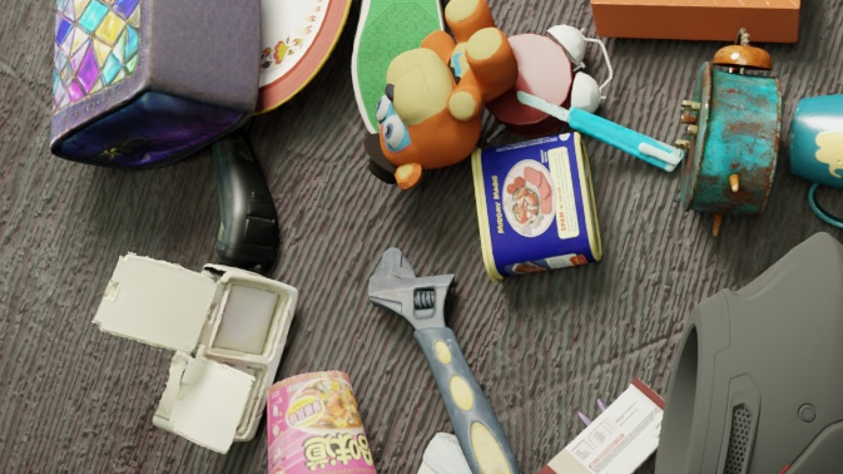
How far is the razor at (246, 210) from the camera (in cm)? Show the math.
Edge pixels: (243, 132), (247, 270)
Actual span parallel to the image plane ≈ 12.5 cm
Span in pixels = √((247 − 243)² + (270 − 132)²) = 138 px
Focal length ≈ 1150 px
Depth = focal length × actual span / span in pixels = 1150 × 12.5 / 138 = 104.2 cm
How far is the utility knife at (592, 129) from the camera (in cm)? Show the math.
Edge pixels: (515, 95), (680, 162)
Actual span parallel to the image plane ≈ 15.0 cm
Span in pixels = √((680 − 515)² + (162 − 95)²) = 178 px
Depth = focal length × actual span / span in pixels = 1150 × 15.0 / 178 = 96.9 cm
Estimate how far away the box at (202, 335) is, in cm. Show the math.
Edge pixels: (92, 319), (274, 380)
Actual span parallel to the image plane ≈ 15.3 cm
Span in pixels = √((274 − 92)² + (380 − 319)²) = 192 px
Depth = focal length × actual span / span in pixels = 1150 × 15.3 / 192 = 91.6 cm
